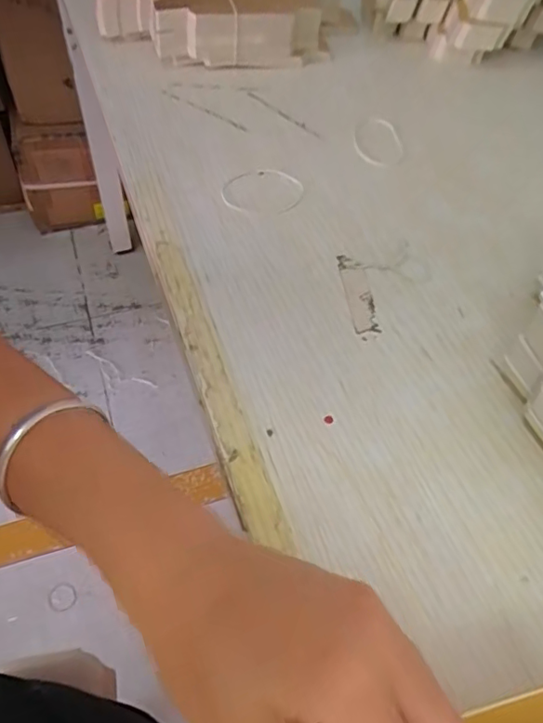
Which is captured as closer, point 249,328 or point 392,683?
point 392,683

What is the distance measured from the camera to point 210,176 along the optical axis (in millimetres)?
405

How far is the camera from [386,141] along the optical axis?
18.13 inches

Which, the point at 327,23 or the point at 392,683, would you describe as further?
the point at 327,23

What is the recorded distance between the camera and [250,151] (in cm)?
43.8

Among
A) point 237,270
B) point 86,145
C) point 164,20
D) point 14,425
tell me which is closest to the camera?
point 14,425

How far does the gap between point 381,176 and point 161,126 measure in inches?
7.19

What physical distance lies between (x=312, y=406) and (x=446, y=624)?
118mm

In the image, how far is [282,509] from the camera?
0.26 m

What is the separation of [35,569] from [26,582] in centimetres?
2.3

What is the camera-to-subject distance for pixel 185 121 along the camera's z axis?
465 mm

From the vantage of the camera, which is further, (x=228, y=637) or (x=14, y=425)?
(x=14, y=425)

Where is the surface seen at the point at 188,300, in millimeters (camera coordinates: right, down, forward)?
(-50, -36, 334)

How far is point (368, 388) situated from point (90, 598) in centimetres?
79.1

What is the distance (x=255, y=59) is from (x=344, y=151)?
0.512ft

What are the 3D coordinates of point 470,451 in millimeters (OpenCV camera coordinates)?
(101, 46, 283)

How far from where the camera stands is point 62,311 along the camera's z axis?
130.3 cm

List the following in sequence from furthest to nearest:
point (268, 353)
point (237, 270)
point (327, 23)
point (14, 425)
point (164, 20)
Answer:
point (327, 23)
point (164, 20)
point (237, 270)
point (268, 353)
point (14, 425)

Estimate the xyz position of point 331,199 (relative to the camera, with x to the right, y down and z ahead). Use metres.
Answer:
(0.044, -0.120, 0.412)

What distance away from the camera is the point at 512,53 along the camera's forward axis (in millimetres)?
584

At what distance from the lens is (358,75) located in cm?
52.1

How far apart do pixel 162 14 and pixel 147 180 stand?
0.20 m

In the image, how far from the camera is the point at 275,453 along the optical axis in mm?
277
